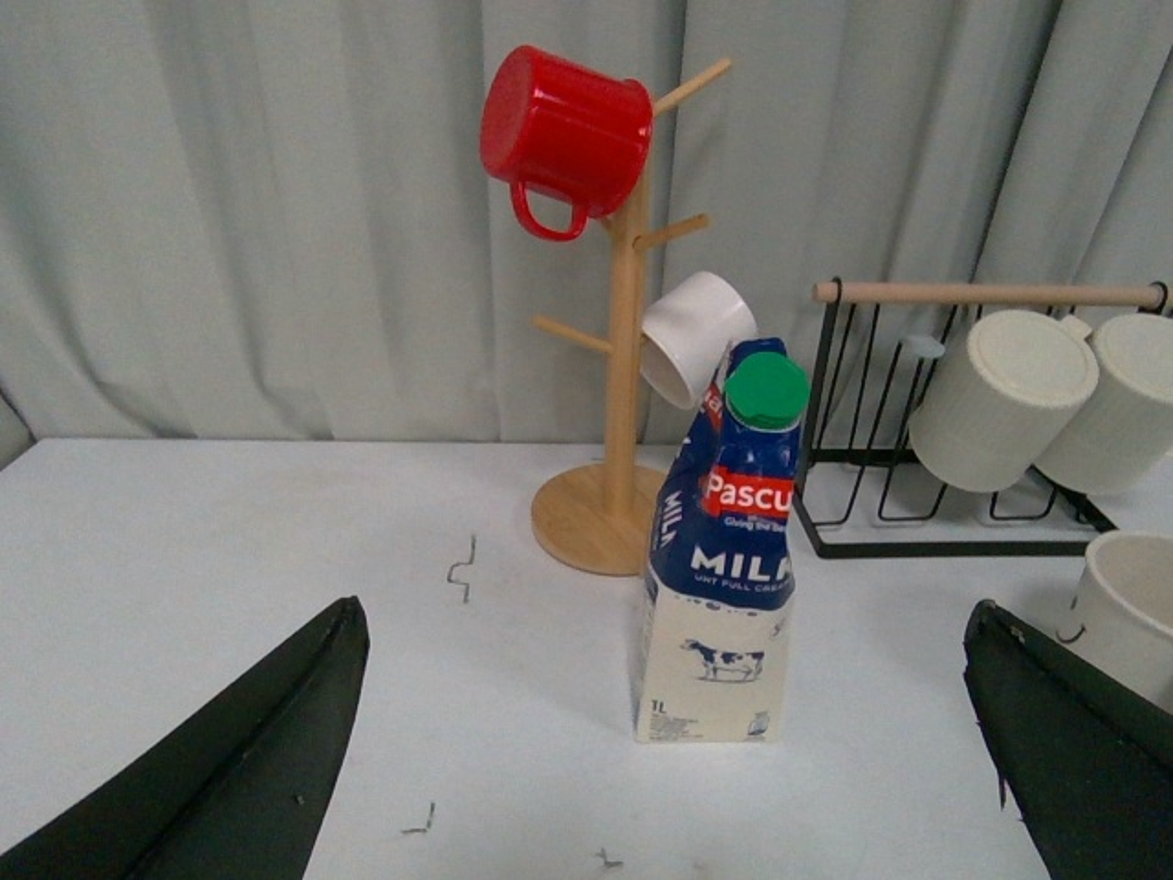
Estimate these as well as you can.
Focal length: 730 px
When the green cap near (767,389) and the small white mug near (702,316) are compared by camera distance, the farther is the small white mug.
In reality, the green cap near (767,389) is 33 mm wide.
